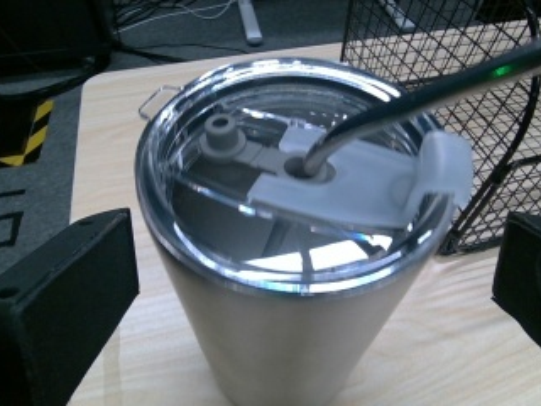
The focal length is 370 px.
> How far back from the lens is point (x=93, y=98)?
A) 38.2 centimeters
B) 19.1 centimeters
A) 38.2 centimeters
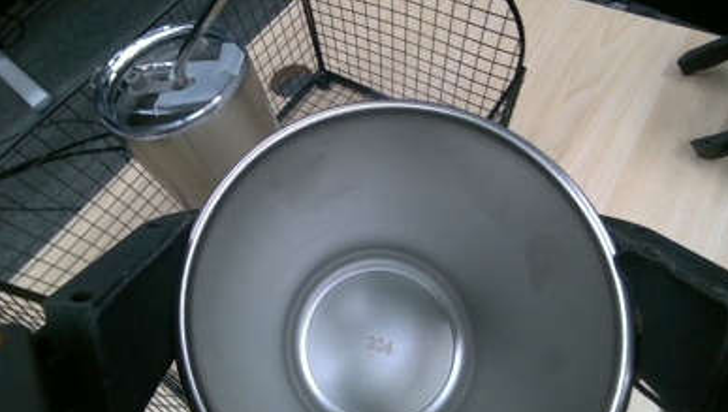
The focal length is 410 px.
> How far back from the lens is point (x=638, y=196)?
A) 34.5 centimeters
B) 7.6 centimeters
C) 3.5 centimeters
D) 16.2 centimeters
A) 34.5 centimeters
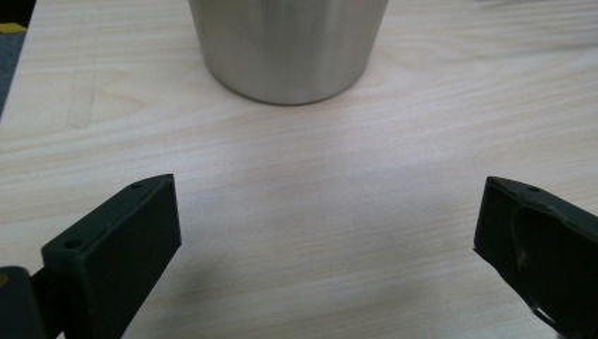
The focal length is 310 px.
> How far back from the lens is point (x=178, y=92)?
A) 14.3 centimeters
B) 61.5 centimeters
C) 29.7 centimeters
A) 14.3 centimeters
